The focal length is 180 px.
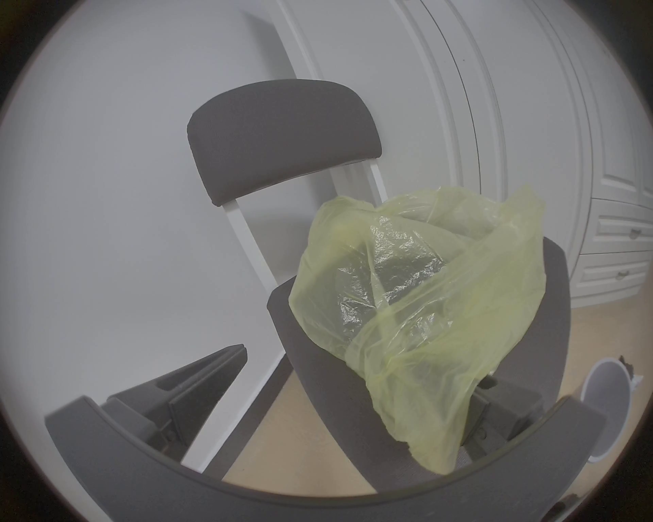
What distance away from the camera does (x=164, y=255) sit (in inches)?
11.96

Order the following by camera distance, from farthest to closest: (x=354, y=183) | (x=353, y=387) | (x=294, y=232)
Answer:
(x=294, y=232), (x=354, y=183), (x=353, y=387)

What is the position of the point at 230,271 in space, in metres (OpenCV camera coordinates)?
(-0.259, 0.027, 0.445)

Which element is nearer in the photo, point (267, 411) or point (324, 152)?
point (324, 152)

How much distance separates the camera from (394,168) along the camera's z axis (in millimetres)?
409

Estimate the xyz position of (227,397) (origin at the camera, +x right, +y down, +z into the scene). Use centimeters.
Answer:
(-28.0, 38.6, 37.9)

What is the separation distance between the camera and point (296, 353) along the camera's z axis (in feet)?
0.565

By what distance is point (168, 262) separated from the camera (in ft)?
1.020

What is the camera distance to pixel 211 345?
37.9 cm

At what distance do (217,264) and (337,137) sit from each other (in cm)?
41.1

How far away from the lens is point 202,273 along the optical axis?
37.9 centimetres

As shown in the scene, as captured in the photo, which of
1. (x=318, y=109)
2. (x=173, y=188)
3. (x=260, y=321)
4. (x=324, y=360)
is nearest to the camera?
(x=324, y=360)

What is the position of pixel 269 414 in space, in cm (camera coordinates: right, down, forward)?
(-19.2, 52.2, 46.7)

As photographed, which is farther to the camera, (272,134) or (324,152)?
(324,152)

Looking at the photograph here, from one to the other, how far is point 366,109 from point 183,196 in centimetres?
47.8

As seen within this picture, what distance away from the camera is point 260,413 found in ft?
1.480

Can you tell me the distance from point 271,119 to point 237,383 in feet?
2.122

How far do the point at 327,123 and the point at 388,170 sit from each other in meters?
0.207

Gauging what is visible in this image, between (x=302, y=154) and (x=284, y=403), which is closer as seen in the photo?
(x=302, y=154)

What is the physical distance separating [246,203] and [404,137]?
469mm

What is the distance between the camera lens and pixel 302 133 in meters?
0.272

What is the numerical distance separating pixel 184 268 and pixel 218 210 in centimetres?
17.1

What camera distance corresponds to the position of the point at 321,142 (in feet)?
0.957
